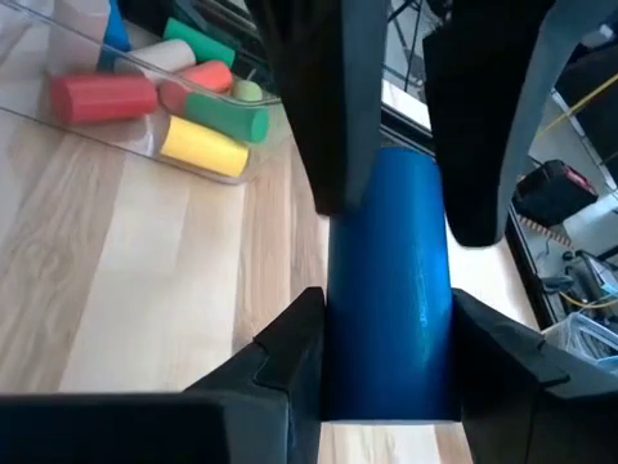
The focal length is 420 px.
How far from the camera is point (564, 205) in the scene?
2909 mm

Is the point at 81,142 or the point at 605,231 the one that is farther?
the point at 605,231

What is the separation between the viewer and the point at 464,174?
111 mm

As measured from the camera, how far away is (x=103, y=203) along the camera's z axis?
11.15 inches

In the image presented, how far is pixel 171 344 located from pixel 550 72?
0.772 feet

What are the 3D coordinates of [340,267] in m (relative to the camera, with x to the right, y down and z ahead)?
(0.007, 0.008, 0.094)

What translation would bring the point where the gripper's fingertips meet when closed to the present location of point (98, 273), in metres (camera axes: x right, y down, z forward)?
(-0.143, 0.005, 0.149)

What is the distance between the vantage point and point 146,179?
1.023 ft

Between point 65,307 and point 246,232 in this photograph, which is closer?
point 65,307

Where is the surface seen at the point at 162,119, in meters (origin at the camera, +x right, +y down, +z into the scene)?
(-0.105, -0.081, 0.314)

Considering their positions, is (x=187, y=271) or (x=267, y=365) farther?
(x=187, y=271)

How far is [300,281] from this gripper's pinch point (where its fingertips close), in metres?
0.233

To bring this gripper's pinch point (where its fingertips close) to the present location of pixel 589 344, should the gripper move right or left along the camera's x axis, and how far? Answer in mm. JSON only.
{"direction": "right", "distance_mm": 247}

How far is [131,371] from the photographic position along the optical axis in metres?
0.237

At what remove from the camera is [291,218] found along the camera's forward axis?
14.67 inches

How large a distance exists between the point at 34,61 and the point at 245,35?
196 millimetres

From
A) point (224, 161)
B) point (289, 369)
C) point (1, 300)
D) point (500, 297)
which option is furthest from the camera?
point (500, 297)

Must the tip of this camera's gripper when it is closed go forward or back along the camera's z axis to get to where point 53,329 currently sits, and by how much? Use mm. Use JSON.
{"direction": "forward", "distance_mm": 121}

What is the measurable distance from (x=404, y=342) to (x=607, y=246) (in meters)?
4.188

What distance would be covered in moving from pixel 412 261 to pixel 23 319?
217mm

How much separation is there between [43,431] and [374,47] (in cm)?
7.7

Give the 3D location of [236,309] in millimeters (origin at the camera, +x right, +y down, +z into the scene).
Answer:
(-49, 53, 293)

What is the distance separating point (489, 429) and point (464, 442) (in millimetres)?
312

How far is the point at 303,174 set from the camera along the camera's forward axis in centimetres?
41.7

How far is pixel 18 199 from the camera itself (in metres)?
0.256

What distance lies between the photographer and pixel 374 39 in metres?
0.081

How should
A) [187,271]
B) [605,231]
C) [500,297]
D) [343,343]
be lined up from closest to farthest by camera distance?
[343,343] < [187,271] < [500,297] < [605,231]
